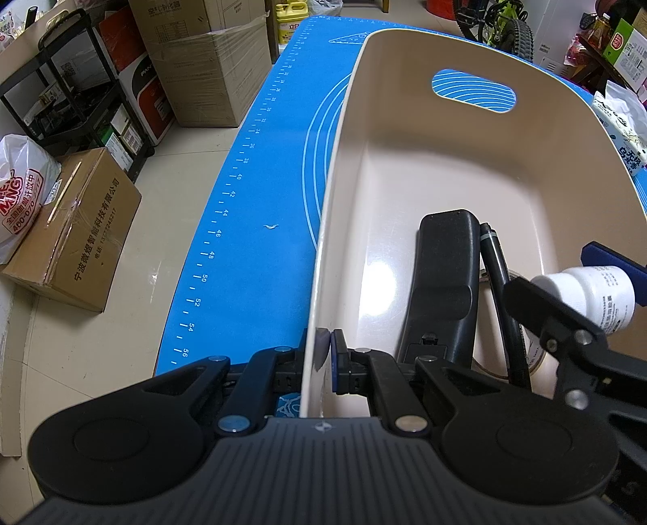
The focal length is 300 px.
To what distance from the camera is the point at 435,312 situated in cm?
17.9

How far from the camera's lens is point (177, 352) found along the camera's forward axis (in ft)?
0.638

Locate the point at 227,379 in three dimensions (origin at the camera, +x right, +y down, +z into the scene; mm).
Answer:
(-31, 37, 88)

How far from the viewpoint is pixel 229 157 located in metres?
0.265

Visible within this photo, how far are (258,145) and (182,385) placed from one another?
0.246 meters

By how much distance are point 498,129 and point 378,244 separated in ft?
0.539

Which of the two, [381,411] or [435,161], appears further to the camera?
[435,161]

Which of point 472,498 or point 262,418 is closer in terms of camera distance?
point 472,498

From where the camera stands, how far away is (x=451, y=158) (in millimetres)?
261

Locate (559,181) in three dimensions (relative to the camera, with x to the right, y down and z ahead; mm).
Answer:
(213, -75, 204)

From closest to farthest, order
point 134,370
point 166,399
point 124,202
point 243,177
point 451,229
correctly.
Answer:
point 166,399 < point 451,229 < point 243,177 < point 134,370 < point 124,202

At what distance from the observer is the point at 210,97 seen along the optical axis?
79.3 cm

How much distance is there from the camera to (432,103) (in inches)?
8.83

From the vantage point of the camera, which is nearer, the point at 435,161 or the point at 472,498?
the point at 472,498

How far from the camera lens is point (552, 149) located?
204 millimetres

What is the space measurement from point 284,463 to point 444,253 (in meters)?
0.179

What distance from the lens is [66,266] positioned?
0.509 metres

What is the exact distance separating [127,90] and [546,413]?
103.8 cm

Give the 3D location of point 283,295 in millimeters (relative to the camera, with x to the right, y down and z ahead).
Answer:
(-29, 22, 212)

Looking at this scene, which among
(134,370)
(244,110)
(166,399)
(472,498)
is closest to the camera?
(472,498)

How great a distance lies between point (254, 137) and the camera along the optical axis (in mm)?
275

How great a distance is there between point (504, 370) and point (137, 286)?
80.4cm

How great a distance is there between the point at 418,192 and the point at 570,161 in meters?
0.148
